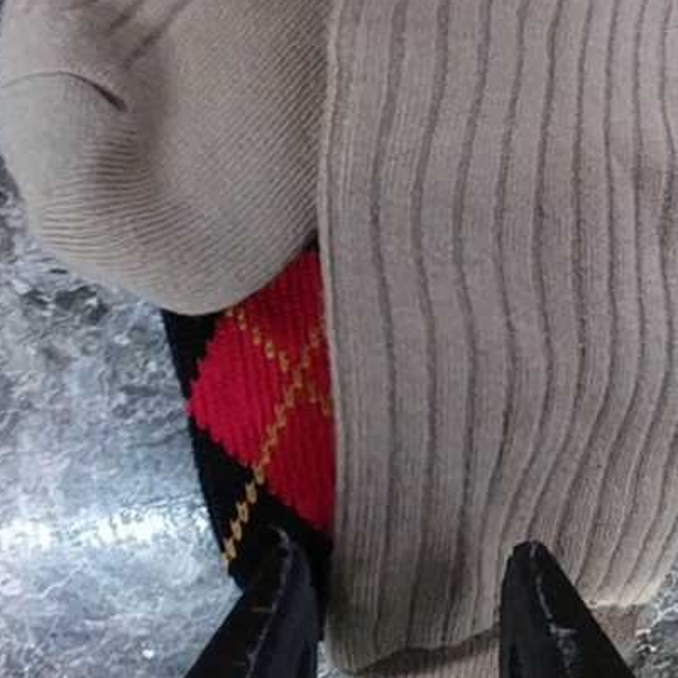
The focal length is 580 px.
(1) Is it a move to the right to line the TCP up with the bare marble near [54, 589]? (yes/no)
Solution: No.
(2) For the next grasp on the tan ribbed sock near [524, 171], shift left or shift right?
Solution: Right.
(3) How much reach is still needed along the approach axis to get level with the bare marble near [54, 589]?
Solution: 1.0 centimetres.
